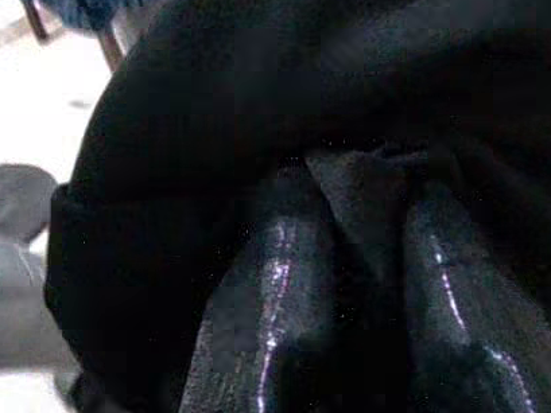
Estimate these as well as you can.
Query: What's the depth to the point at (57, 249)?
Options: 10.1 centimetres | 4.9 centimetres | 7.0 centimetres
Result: 10.1 centimetres
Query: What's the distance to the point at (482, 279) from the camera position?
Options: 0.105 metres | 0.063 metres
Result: 0.063 metres
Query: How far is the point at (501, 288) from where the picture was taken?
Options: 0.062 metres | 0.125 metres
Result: 0.062 metres
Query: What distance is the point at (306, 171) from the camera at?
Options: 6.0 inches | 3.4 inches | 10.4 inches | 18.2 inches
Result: 3.4 inches
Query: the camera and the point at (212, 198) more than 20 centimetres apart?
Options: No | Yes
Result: No
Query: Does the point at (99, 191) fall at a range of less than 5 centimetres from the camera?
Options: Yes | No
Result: No
